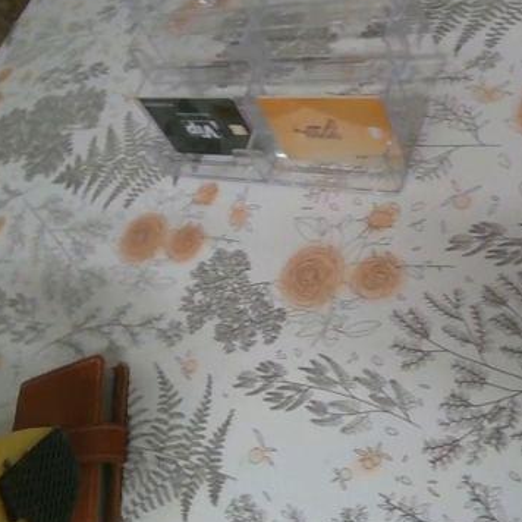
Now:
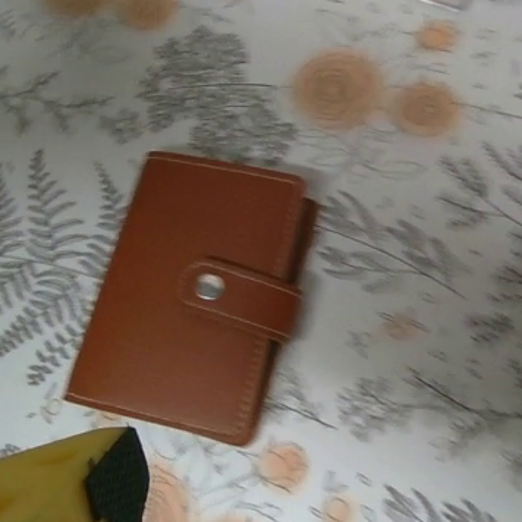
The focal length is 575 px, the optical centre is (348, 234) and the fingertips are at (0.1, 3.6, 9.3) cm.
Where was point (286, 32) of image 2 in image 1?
[275, 240]
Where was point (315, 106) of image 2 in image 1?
[298, 291]
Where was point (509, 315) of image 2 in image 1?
[458, 436]
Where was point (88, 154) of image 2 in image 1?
[150, 358]
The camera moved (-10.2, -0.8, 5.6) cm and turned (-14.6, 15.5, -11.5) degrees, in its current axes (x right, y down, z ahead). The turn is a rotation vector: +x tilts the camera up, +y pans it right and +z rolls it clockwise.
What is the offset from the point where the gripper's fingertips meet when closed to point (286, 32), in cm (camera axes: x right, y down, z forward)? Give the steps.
Match in image 1: (275, 240)
Lens distortion: small
With the camera's turn undone = (275, 240) rotated by (14.6, -15.5, 11.5) degrees = (118, 52)
Parallax in x = 118 - 286 = -168 px
Pixels from centre = 118 - 348 = -230 px
Depth = (focal length * move right - pixels from centre * move ahead) / parallax = (575 * (-10.2) - (-230) * 5.6) / (-168) = (-5865 - (-1288)) / (-168) = -4577 / (-168) = 27.2 cm
Right of the camera = (x - centre x) * depth / focal length = (286 - 348) * 27.2 / 575 = -2.9 cm
Down from the camera = (y - centre y) * depth / focal length = (32 - 234) * 27.2 / 575 = -9.6 cm
From the fingertips = (right, down, depth) - fingertips = (-2.9, -9.6, 27.2) - (0.1, 3.6, 9.3) = (-3.0, -13.2, 17.9) cm
Between the fingers? no
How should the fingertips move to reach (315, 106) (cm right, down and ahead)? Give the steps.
Match in image 1: (298, 291)
Lens distortion: small
With the camera's turn undone = (298, 291) rotated by (14.6, -15.5, 11.5) degrees = (136, 114)
Parallax in x = 136 - 315 = -179 px
Pixels from centre = 136 - 348 = -212 px
Depth = (focal length * move right - pixels from centre * move ahead) / parallax = (575 * (-10.2) - (-212) * 5.6) / (-179) = (-5865 - (-1187.2)) / (-179) = -4677.8 / (-179) = 26.1 cm
Right of the camera = (x - centre x) * depth / focal length = (315 - 348) * 26.1 / 575 = -1.5 cm
Down from the camera = (y - centre y) * depth / focal length = (106 - 234) * 26.1 / 575 = -5.8 cm
From the fingertips = (right, down, depth) - fingertips = (-1.5, -5.8, 26.1) - (0.1, 3.6, 9.3) = (-1.6, -9.4, 16.8) cm
Between the fingers? no
